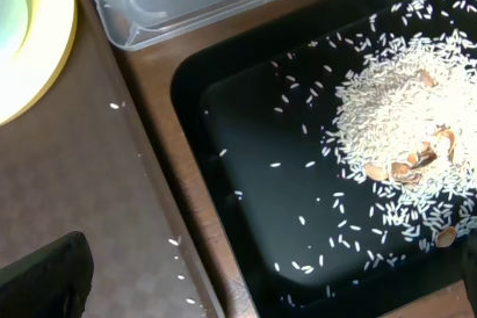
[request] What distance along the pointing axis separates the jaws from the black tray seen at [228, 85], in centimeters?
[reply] 19.0 centimeters ahead.
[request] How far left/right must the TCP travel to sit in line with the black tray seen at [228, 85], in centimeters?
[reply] Close to 3.1 centimeters to the left.
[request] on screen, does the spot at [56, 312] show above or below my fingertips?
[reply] The spot at [56, 312] appears below the fingertips in the picture.
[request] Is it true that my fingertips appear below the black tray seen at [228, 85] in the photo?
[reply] Yes.
